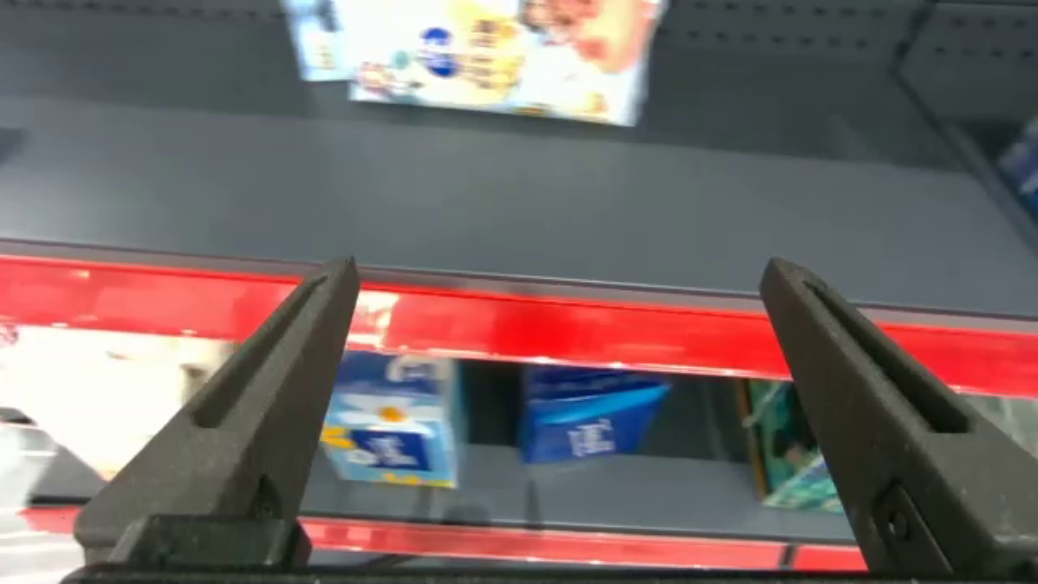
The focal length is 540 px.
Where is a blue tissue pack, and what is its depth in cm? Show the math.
Position in the image: (589, 406)
Endpoints: (524, 414), (656, 414)
Apparent size = 656 − 524 = 132 px
Actual size ≈ 14.8 cm
Depth = focal length × actual size ÷ apparent size = 540 × 14.8 ÷ 132 = 60.5 cm
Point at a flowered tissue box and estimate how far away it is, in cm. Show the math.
Position in the image: (539, 57)
Endpoints: (356, 62), (646, 62)
Apparent size = 646 − 356 = 290 px
Actual size ≈ 19.6 cm
Depth = focal length × actual size ÷ apparent size = 540 × 19.6 ÷ 290 = 36.5 cm
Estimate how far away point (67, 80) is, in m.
0.41
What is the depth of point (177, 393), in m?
0.52
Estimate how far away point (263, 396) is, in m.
0.08
